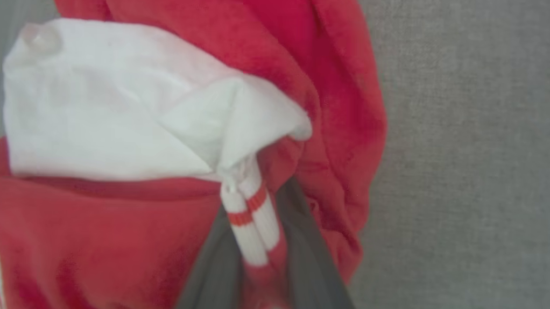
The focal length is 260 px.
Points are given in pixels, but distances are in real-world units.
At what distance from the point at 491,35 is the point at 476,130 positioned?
38mm

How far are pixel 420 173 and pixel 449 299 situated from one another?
51 millimetres

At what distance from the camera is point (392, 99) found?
0.345 ft

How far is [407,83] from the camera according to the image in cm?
10.4

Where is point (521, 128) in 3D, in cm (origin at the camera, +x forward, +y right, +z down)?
(9.7, 9.4, -1.0)

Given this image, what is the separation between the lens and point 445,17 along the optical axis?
103 millimetres

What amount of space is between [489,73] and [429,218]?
6.1 centimetres

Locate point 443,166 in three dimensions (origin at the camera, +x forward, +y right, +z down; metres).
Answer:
(0.101, 0.065, 0.005)

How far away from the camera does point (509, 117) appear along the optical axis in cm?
9.7

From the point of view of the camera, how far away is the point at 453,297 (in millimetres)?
100

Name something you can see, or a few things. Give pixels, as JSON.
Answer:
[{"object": "garment", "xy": [148, 249]}]

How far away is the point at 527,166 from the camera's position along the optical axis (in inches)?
3.78

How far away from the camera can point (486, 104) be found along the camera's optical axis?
0.099 metres

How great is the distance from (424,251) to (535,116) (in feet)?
0.219

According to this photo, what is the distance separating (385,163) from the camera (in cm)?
10.5
